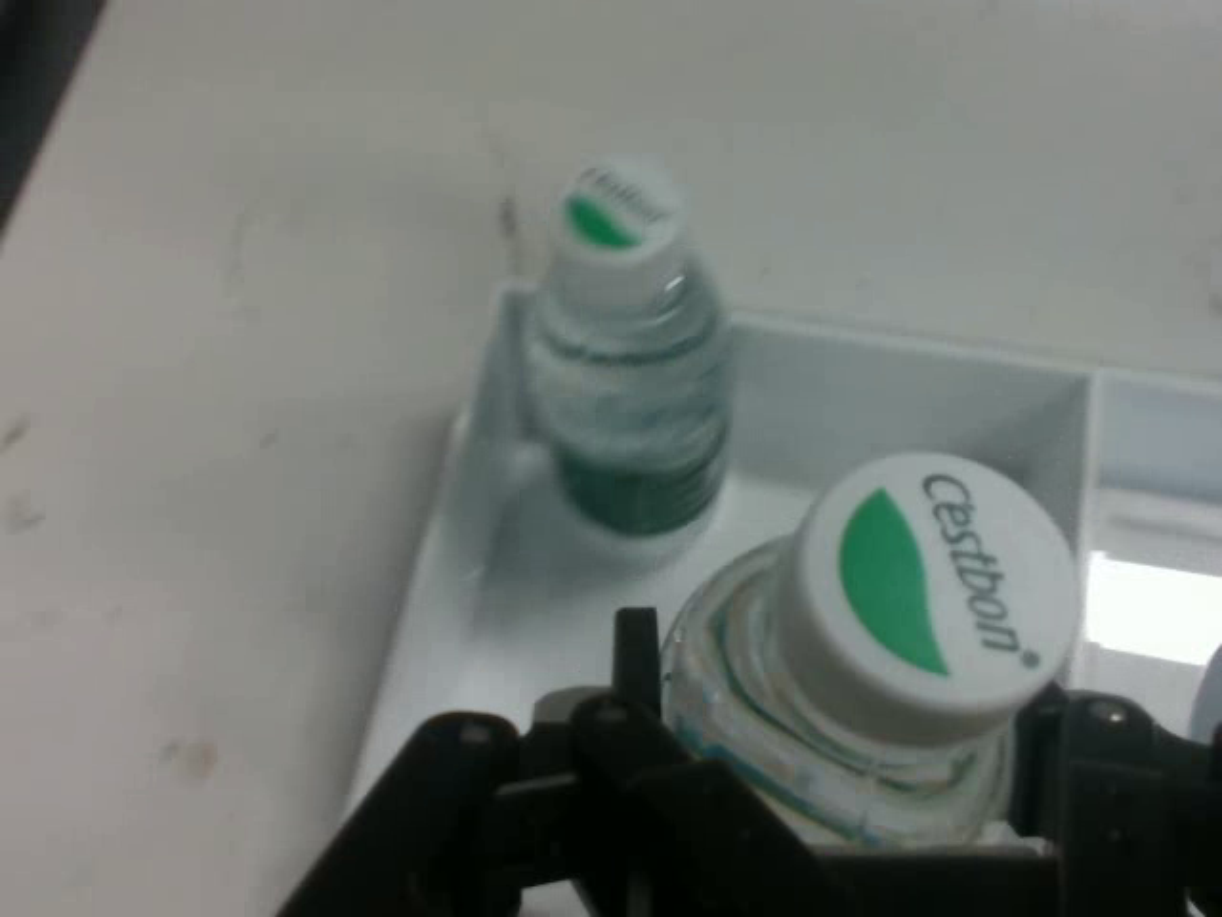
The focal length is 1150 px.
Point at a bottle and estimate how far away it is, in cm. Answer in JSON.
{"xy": [625, 323], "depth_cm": 28.1}
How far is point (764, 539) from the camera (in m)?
0.428
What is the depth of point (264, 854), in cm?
39.8
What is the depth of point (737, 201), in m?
0.480
